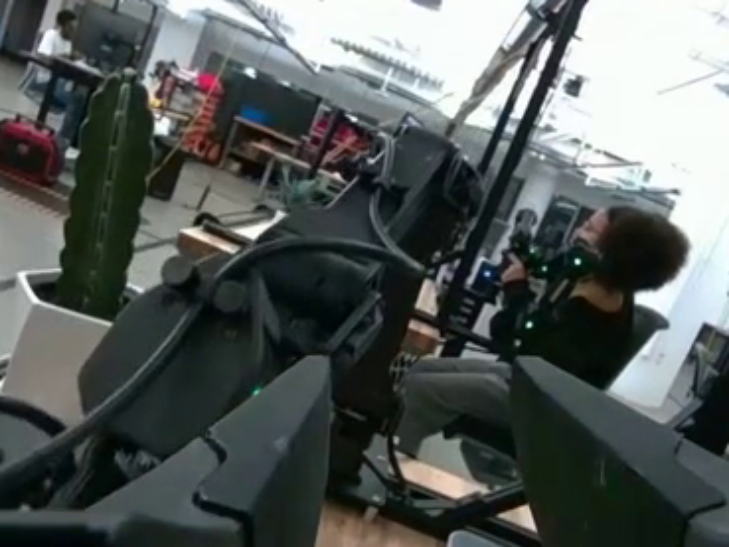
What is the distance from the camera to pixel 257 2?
17.432ft

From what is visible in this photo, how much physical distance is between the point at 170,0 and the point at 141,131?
5446 mm

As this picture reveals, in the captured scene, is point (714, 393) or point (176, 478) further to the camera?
point (714, 393)

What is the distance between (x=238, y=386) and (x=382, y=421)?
492mm

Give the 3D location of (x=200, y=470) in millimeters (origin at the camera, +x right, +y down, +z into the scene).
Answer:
(-17, 20, 66)

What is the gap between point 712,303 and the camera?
4.75 m

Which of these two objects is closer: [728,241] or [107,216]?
[107,216]

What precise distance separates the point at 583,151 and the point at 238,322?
5283mm

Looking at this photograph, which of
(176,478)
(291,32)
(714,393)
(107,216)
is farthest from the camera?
(291,32)

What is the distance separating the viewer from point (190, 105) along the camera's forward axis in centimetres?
526.9

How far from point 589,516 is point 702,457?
1.5 cm

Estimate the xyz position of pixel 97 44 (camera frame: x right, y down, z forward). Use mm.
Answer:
(-2153, -1851, 5176)

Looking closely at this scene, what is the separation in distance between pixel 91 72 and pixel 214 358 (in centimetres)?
536.5

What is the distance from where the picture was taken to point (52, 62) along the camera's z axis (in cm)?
500.5

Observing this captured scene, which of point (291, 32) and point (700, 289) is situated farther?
point (291, 32)

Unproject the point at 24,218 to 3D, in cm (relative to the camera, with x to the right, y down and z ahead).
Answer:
(-231.4, -37.6, 436.6)

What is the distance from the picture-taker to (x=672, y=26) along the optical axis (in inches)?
174.06

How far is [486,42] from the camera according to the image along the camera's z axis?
5.07 meters

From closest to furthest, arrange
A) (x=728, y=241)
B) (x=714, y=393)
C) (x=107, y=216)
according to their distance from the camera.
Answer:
(x=107, y=216), (x=714, y=393), (x=728, y=241)

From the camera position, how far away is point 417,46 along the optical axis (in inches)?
203.55

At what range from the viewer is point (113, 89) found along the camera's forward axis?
0.59m

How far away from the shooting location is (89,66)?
16.809 ft

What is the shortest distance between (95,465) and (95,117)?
0.43 meters
